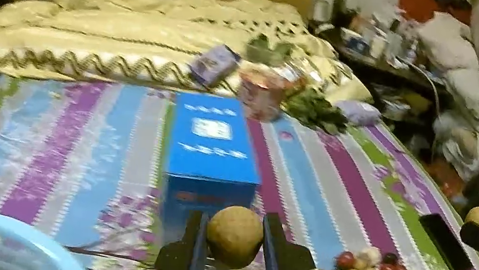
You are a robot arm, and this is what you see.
- Which wording, closer to or farther from, turns 'the dark phone is ___ the lens than the brown round fruit near (235, 243)' into a correct statement?
(A) farther from
(B) closer to
- (A)
- A vertical line sweeps across the photo from left to right. Which does it reach last, the dark phone or the brown round fruit near (235, 243)?
(A) the brown round fruit
(B) the dark phone
- (B)
- After a horizontal flip of the picture, which one should I tell a viewer is the rightmost, the brown round fruit near (235, 243) or the dark phone?
(A) the dark phone
(B) the brown round fruit
- (B)
- Imagine walking toward the camera from a point far beyond both objects along its line of sight. Which would you reach first, the brown round fruit near (235, 243) or the dark phone?
(A) the dark phone
(B) the brown round fruit
- (A)
